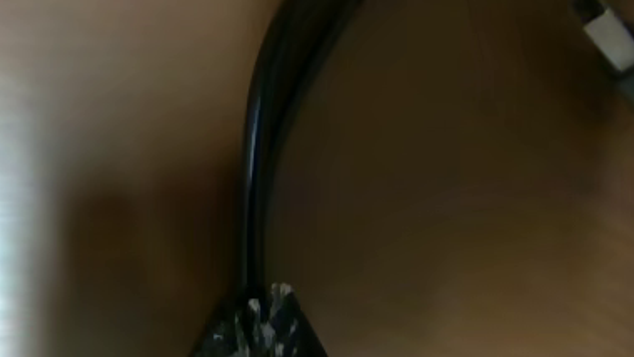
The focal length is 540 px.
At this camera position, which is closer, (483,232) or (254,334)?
(254,334)

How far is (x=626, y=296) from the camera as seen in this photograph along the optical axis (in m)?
0.13

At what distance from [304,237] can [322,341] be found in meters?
0.02

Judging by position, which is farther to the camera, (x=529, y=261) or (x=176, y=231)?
(x=529, y=261)

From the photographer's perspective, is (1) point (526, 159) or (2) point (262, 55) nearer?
(2) point (262, 55)

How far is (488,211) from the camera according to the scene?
114 millimetres

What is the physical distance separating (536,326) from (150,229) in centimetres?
8.5

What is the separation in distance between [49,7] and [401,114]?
0.06 meters

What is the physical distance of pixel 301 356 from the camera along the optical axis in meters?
0.07

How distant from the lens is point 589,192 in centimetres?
12.1

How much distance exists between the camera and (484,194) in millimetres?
113

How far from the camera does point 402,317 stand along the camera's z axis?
11.2cm

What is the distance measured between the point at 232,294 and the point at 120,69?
1.74 inches

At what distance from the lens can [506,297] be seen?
4.73 inches

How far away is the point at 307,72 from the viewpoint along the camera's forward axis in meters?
0.10

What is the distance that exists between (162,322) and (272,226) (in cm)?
2.6

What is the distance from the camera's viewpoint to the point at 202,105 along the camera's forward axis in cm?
8.9

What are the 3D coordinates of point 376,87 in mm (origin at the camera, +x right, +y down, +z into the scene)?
(10, -16, 100)

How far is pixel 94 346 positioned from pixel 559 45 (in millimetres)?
104

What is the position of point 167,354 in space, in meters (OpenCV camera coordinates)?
(-0.027, 0.032, 0.097)

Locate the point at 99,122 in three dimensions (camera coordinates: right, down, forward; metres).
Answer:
(-0.035, -0.009, 0.084)
